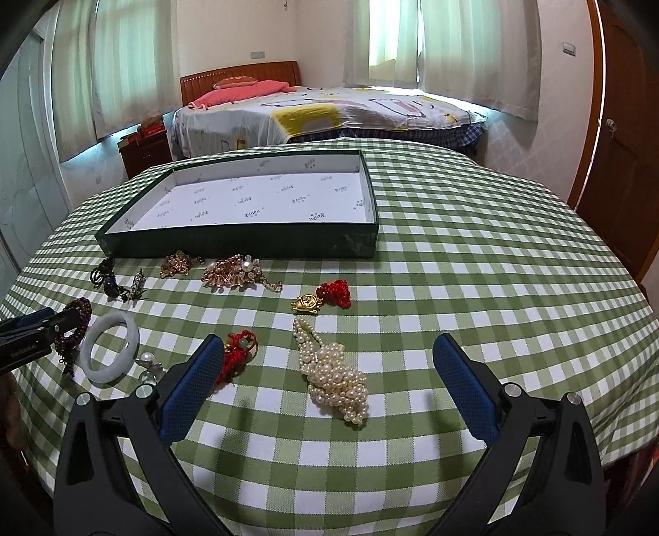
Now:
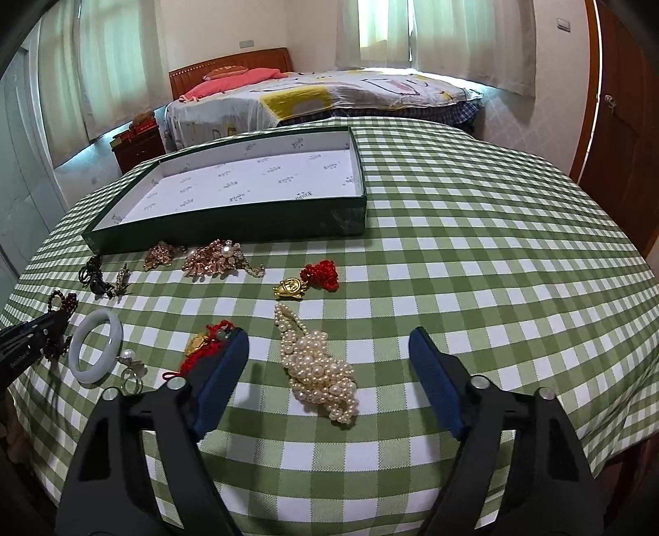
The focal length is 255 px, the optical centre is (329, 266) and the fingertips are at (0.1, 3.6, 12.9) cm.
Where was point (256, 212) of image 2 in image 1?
[273, 231]
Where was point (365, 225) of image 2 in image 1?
[375, 249]
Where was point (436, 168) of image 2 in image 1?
[440, 195]
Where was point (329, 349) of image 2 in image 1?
[344, 359]
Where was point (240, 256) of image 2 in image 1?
[258, 271]
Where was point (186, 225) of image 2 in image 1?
[203, 237]
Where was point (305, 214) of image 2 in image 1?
[320, 235]
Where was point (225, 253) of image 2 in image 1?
[245, 267]
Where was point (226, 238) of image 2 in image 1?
[245, 254]
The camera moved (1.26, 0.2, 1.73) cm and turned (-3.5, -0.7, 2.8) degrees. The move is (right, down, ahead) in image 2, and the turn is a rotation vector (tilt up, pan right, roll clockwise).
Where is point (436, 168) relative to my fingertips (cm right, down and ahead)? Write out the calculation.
Match in image 1: (440, 195)
Lens distortion: too large to triangulate
Estimated depth ≈ 29.0 cm
Right of the camera ≈ 13.8 cm
Down from the camera ≈ -12.5 cm
From the fingertips = (right, down, depth) - fingertips = (13.8, -12.5, 29.0) - (0.1, 3.6, 12.9) = (13.7, -16.1, 16.1) cm
Would the fingertips close on that exact spot? no
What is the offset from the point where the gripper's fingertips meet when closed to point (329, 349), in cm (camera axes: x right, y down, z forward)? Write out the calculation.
Match in image 1: (344, 359)
Lens distortion: small
Corrected for the turn = (344, 359) rotated by (3.5, 0.7, -2.8) degrees = (351, 341)
Shift in x = 351 - 329 = 22 px
Pixels from centre = 351 - 329 = 22 px
Depth = (focal length · move right - pixels from centre · move ahead) / shift = (255 · 1.26 - 22 · 1.73) / 22 = (321.3 - 38.06) / 22 = 283.24 / 22 = 12.9 cm
Right of the camera ≈ 0.0 cm
Down from the camera ≈ 4.4 cm
From the fingertips = (right, down, depth) - fingertips = (0.0, 4.4, 12.9) - (0.1, 3.6, 12.9) = (-0.1, 0.8, 0.0) cm
Would the fingertips close on that exact spot? yes
